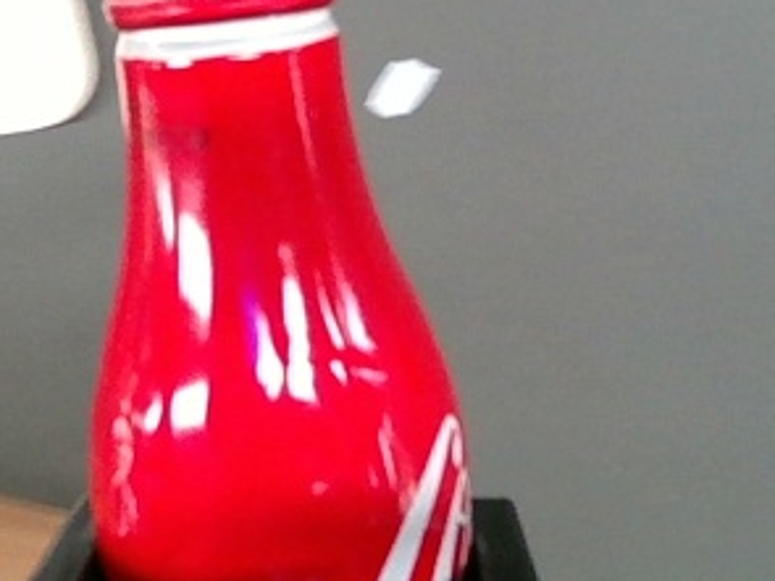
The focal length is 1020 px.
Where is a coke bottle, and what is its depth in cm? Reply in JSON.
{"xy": [279, 479], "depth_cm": 11.5}
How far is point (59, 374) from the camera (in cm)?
59.3
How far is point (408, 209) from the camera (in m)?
0.548
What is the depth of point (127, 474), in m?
0.122
